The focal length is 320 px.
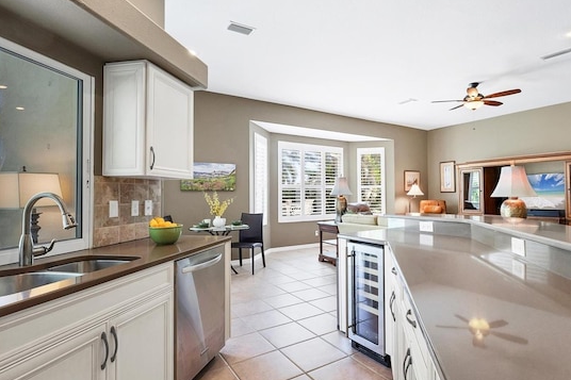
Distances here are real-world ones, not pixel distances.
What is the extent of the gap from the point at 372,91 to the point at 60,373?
523cm

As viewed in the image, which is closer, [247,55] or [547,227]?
[547,227]

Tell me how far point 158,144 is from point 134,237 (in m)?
0.74

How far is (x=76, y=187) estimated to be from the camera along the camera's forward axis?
6.91 ft

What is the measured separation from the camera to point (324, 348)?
2.51 metres

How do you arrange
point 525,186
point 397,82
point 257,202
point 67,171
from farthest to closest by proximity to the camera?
point 257,202
point 397,82
point 525,186
point 67,171

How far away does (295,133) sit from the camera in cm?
705

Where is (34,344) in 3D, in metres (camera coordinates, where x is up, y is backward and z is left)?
(-0.52, -1.13, 0.84)

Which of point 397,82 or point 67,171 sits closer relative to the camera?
point 67,171

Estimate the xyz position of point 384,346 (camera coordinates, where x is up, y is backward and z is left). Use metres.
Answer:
(-1.10, -2.19, -0.70)

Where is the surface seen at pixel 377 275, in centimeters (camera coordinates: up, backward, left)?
(-61, -224, -67)

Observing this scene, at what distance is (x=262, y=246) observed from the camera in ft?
17.5

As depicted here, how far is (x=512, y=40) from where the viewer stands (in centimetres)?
338

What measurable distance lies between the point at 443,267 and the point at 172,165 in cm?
198

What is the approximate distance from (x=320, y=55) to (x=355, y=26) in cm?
78

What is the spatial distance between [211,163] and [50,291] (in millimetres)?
4303

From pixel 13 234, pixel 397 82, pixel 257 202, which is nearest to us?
pixel 13 234

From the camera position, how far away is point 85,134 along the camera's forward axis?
7.06 ft

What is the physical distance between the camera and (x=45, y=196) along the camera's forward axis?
1.60m

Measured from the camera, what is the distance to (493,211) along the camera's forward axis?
6.46 m

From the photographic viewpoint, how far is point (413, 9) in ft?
9.35

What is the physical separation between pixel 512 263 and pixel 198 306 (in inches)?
72.2
